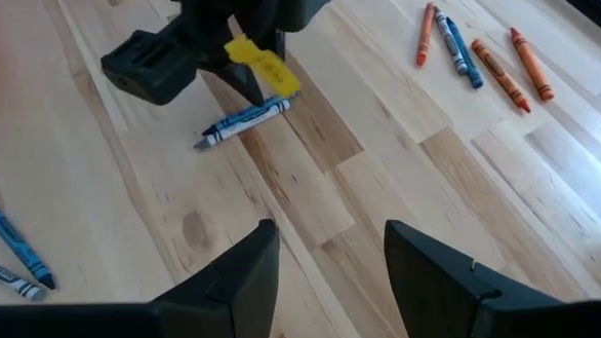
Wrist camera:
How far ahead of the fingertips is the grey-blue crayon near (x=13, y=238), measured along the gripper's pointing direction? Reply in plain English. The forward distance from the fingertips along the tool axis to the grey-blue crayon near (x=13, y=238) is 10.9 cm.
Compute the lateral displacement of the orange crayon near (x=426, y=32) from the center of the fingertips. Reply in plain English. Measured left/right from the fingertips, the orange crayon near (x=426, y=32) sits 11.2 cm to the right.
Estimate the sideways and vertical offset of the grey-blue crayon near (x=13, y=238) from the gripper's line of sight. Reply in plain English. The horizontal and vertical correction to target the grey-blue crayon near (x=13, y=238) is 22.1 cm to the left and 7.0 cm down.
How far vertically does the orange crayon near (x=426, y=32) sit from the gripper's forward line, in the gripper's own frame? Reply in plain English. From the hand camera's perspective, the orange crayon near (x=426, y=32) is offset from the gripper centerline by 7.4 cm up.
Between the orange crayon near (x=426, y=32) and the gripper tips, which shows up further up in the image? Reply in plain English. The orange crayon near (x=426, y=32) is further up in the image.
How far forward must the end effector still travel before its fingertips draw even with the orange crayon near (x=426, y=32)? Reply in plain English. Moving straight along its axis, the tool tip reaches the level of the orange crayon near (x=426, y=32) after 27.6 cm.
